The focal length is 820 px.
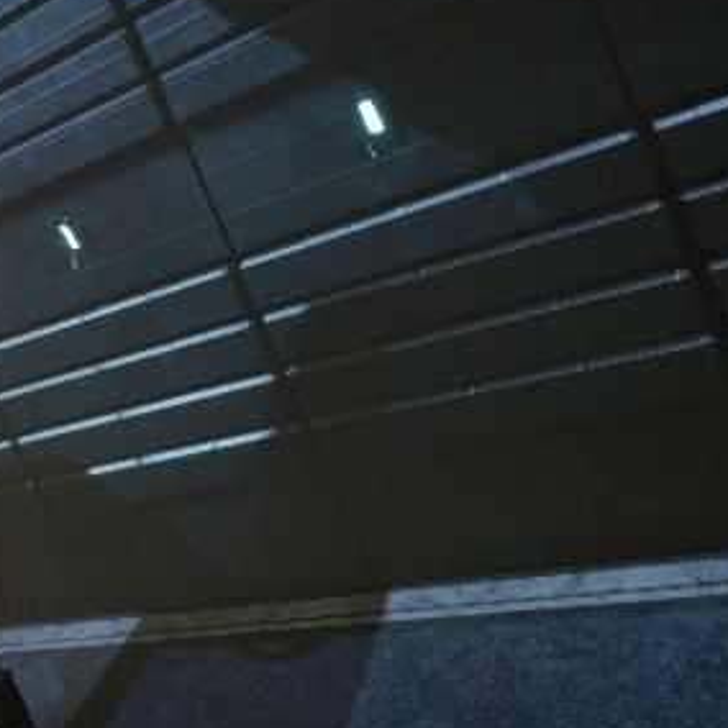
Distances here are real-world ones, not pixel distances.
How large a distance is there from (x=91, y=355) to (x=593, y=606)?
28.0 ft

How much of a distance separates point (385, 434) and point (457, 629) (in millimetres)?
2852

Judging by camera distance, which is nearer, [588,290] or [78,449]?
[588,290]

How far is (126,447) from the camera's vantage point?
14.8 metres

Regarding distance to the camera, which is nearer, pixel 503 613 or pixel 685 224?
pixel 685 224

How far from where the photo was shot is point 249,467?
14317 mm

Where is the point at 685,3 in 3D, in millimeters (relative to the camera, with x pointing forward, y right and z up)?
(10211, 3779, 4362)

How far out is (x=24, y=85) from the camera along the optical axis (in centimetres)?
1229

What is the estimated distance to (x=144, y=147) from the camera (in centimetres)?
1250

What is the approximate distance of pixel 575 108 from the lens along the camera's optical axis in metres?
11.0

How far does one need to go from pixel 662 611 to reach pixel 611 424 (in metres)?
2.37

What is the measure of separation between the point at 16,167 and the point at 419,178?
6817mm

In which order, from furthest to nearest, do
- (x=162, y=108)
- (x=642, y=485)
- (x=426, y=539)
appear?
(x=426, y=539) → (x=642, y=485) → (x=162, y=108)

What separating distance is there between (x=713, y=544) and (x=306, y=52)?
877 centimetres

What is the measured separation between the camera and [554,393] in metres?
12.5

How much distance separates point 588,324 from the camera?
11962mm

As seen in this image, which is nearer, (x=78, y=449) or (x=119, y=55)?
(x=119, y=55)

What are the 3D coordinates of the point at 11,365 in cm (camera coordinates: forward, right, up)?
(1474, -662, -7)

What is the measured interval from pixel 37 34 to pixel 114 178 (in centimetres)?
267

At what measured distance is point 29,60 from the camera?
1206 cm

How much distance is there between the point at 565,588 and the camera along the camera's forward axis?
13465mm

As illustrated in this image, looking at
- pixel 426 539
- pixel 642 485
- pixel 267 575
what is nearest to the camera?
pixel 642 485

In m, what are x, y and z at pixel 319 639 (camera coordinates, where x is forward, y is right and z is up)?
(14.15, -0.87, -4.21)
